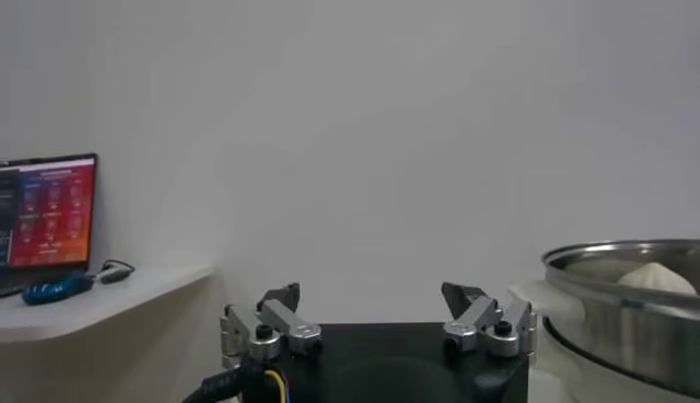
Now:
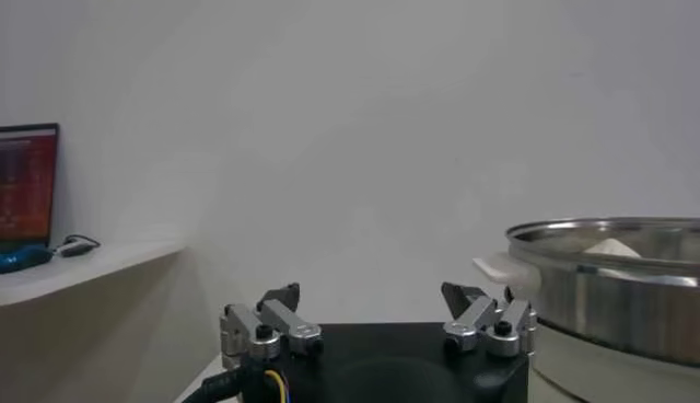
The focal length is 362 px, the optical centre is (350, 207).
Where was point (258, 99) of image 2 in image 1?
[284, 124]
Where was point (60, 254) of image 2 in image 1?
[100, 281]
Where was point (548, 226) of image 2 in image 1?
[586, 248]
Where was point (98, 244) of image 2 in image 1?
[133, 269]
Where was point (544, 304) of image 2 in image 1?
[588, 337]
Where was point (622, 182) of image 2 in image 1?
[660, 198]
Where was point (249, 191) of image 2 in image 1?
[277, 214]
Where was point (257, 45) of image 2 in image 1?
[282, 72]
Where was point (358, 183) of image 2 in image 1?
[384, 204]
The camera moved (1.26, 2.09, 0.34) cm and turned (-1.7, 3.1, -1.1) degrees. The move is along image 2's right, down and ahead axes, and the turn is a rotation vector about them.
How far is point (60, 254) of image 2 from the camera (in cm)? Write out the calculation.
Same point in image 1: (100, 281)
Lens distortion: small
With the camera's turn undone = (100, 281) rotated by (1.7, -3.1, 1.1) degrees = (70, 267)
Disparity in y = 267 - 254 = 13 px
Pixels from centre = 267 - 207 = 60 px
Depth = (focal length * move down - pixels from centre * move ahead) / disparity = (362 * 2.09 - 60 * 0.34) / 13 = (756.58 - 20.4) / 13 = 736.18 / 13 = 56.6 cm
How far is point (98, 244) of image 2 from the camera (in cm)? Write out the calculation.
Same point in image 1: (133, 269)
Lens distortion: small
With the camera's turn undone = (133, 269) rotated by (1.7, -3.1, 1.1) degrees = (105, 255)
Disparity in y = 255 - 244 = 11 px
Pixels from centre = 255 - 207 = 48 px
Depth = (focal length * move down - pixels from centre * move ahead) / disparity = (362 * 2.09 - 48 * 0.34) / 11 = (756.58 - 16.32) / 11 = 740.26 / 11 = 67.3 cm
